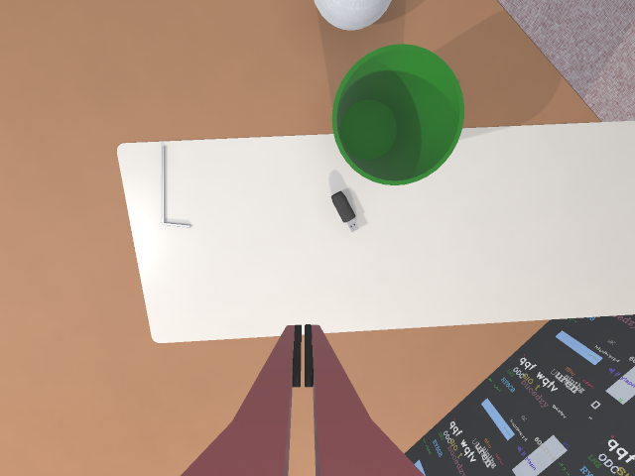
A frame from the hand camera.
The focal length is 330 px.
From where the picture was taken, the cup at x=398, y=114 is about 11.5 inches away.
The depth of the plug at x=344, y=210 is 12.3 inches.
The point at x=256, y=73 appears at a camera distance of 11.6 inches.
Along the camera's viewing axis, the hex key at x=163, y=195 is 12.3 inches out.
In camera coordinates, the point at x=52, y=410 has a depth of 14.5 inches.
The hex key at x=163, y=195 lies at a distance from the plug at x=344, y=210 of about 6.9 inches.
